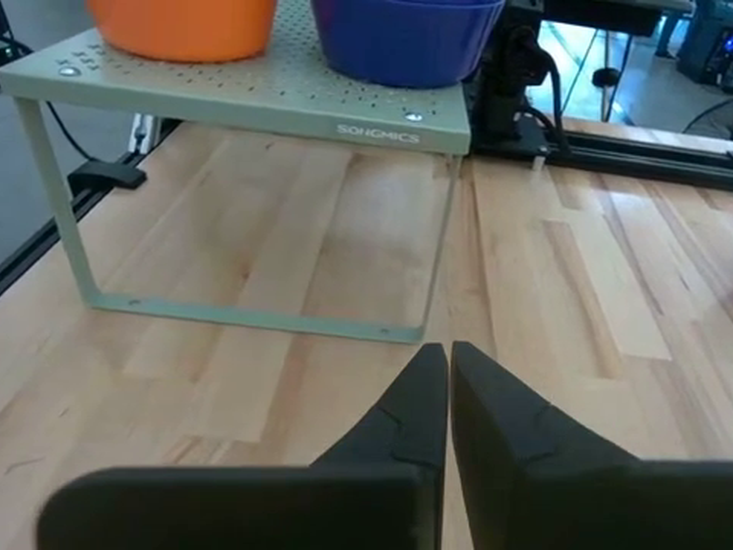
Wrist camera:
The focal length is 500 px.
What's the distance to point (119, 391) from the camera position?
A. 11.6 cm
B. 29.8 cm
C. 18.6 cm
B.
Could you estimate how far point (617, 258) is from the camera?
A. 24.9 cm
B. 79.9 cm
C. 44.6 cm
C.
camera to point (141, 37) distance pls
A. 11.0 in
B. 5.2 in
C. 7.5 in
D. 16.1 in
A.
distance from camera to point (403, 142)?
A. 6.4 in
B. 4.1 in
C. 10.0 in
C.
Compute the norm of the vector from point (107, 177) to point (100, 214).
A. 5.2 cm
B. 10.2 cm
A.
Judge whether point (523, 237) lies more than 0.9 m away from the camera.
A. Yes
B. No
B.
